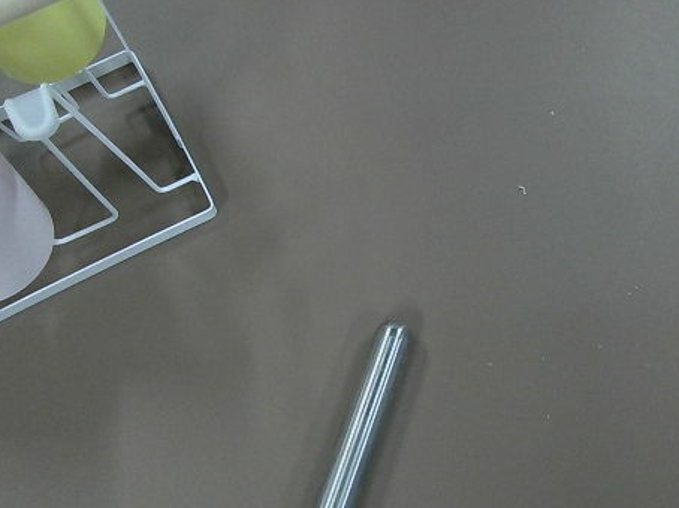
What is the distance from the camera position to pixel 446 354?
44.7 centimetres

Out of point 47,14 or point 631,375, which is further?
point 631,375

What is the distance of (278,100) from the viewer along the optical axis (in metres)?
0.495

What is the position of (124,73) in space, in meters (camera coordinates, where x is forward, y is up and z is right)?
(0.499, 0.125, -0.149)

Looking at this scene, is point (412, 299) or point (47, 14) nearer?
point (47, 14)

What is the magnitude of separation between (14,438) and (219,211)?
0.187 m

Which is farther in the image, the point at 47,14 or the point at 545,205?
the point at 545,205

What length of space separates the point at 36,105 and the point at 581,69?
36.9 centimetres

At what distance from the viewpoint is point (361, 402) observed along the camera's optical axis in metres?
0.425

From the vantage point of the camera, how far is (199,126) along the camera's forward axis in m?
0.490

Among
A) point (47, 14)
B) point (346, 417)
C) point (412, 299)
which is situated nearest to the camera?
point (47, 14)

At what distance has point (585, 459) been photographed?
429mm

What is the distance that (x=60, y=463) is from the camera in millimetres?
428

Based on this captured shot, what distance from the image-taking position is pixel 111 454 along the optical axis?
0.429m

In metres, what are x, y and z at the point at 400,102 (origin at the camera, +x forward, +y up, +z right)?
(0.496, 0.108, 0.043)

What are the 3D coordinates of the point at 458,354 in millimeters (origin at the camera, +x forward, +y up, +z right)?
(447, -66, 77)

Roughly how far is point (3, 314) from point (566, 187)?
379 mm

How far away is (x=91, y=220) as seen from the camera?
47.0 cm

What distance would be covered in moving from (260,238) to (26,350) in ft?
0.529

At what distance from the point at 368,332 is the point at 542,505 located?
0.502ft

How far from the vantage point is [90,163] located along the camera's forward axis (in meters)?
0.481

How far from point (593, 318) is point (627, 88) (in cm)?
17.6

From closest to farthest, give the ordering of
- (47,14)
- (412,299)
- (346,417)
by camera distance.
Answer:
(47,14)
(346,417)
(412,299)
